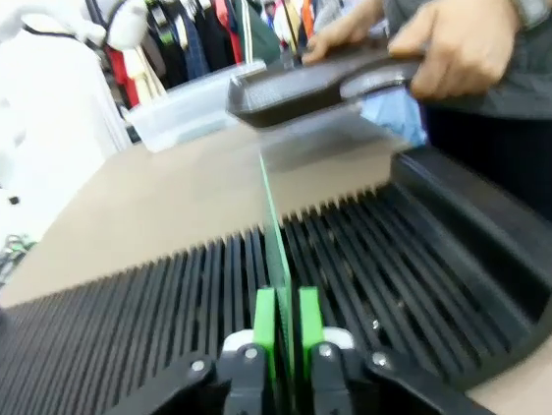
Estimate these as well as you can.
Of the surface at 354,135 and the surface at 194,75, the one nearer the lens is the surface at 354,135.
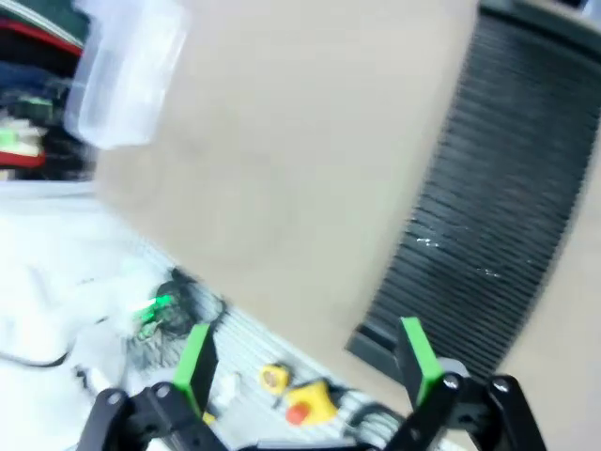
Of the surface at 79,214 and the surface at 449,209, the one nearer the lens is the surface at 449,209.
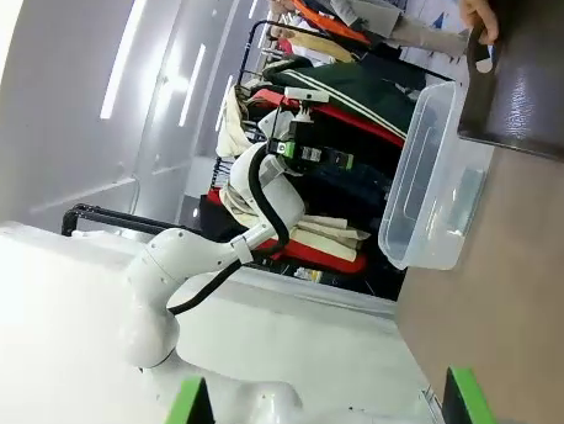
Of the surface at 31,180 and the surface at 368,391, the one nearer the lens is the surface at 368,391.
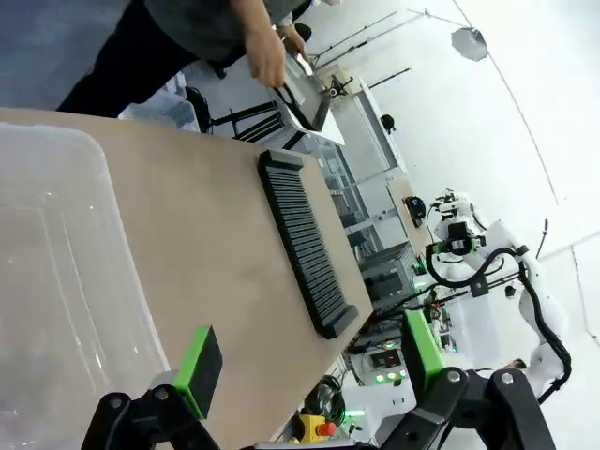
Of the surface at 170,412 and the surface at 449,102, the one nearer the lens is the surface at 170,412.
